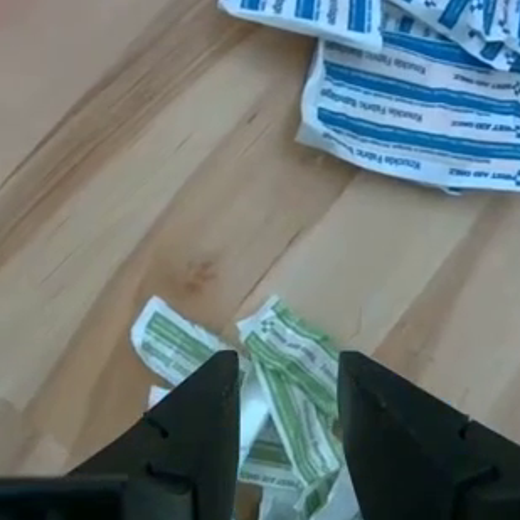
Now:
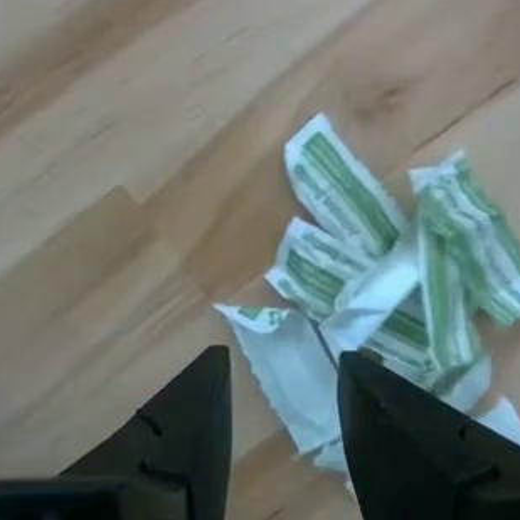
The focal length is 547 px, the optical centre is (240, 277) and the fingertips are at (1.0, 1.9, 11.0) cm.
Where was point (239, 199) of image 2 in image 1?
[106, 383]
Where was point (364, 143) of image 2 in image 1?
[196, 311]
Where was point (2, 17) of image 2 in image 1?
out of view
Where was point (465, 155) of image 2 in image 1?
[279, 298]
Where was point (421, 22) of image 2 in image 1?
[214, 208]
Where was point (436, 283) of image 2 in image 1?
[284, 408]
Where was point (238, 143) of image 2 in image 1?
[92, 338]
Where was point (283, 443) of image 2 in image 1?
out of view
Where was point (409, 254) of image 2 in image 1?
[255, 391]
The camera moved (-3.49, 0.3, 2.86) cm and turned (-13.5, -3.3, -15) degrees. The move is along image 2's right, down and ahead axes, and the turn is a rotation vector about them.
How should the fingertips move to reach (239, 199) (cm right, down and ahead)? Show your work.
Same point in image 1: (106, 383)
Lens distortion: small
With the camera's turn undone = (106, 383) rotated by (13.5, 3.3, 15) degrees = (134, 220)
Disparity in x = 134 - 239 = -105 px
Pixels from centre = 134 - 240 = -106 px
Depth = (focal length · move right - pixels from centre · move ahead) / disparity = (547 · (-3.49) - (-106) · 2.86) / (-105) = (-1909.03 - (-303.16)) / (-105) = -1605.87 / (-105) = 15.3 cm
Right of the camera = (x - centre x) · depth / focal length = (239 - 240) · 15.3 / 547 = 0.0 cm
Down from the camera = (y - centre y) · depth / focal length = (199 - 277) · 15.3 / 547 = -2.2 cm
From the fingertips = (right, down, depth) - fingertips = (0.0, -2.2, 15.3) - (1.0, 1.9, 11.0) = (-1.0, -4.1, 4.3) cm
Would the fingertips close on that exact spot? no
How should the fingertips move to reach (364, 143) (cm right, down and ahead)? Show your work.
Same point in image 1: (196, 311)
Lens distortion: small
With the camera's turn undone = (196, 311) rotated by (13.5, 3.3, 15) degrees = (237, 174)
Disparity in x = 237 - 364 = -127 px
Pixels from centre = 237 - 240 = -3 px
Depth = (focal length · move right - pixels from centre · move ahead) / disparity = (547 · (-3.49) - (-3) · 2.86) / (-127) = (-1909.03 - (-8.58)) / (-127) = -1900.45 / (-127) = 15.0 cm
Right of the camera = (x - centre x) · depth / focal length = (364 - 240) · 15.0 / 547 = 3.4 cm
Down from the camera = (y - centre y) · depth / focal length = (143 - 277) · 15.0 / 547 = -3.7 cm
From the fingertips = (right, down, depth) - fingertips = (3.4, -3.7, 15.0) - (1.0, 1.9, 11.0) = (2.4, -5.6, 4.0) cm
Would the fingertips close on that exact spot? no
